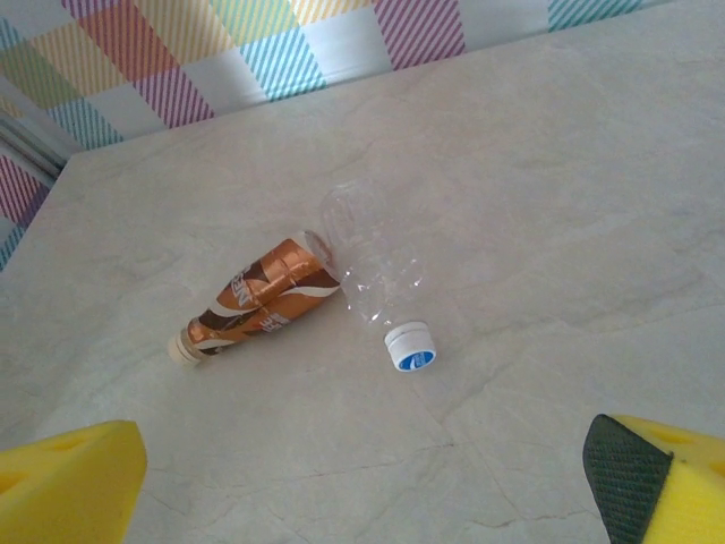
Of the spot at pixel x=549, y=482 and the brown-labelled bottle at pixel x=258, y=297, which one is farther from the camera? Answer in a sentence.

In terms of distance to the camera, between the brown-labelled bottle at pixel x=258, y=297 and the spot at pixel x=549, y=482 the larger belongs to the brown-labelled bottle at pixel x=258, y=297.

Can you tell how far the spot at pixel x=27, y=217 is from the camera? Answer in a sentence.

The distance between the lens and the spot at pixel x=27, y=217 is 72.1 centimeters.

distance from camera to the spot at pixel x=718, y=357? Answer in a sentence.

As far as I can tell, the spot at pixel x=718, y=357 is 26.7 centimeters from the camera.

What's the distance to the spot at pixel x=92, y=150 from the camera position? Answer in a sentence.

Measured from the camera, the spot at pixel x=92, y=150 is 70.9 centimeters away.

